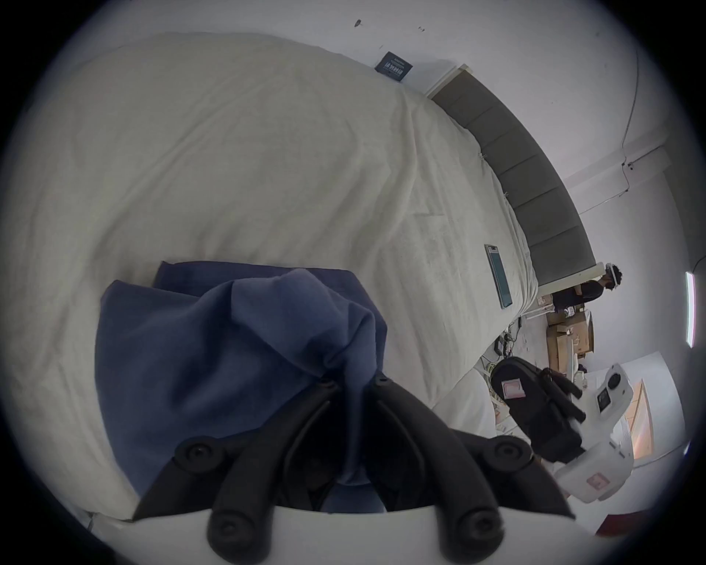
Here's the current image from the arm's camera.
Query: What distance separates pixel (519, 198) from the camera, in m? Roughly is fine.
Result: About 0.62m from the camera.
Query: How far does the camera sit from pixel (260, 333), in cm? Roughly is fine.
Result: Depth: 11cm.
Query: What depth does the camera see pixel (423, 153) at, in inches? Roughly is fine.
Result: Close to 16in.
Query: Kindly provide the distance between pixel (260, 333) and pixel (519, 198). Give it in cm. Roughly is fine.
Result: ~95cm
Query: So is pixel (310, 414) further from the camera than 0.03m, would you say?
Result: Yep
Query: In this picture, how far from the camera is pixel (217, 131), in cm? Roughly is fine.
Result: 16cm from the camera.
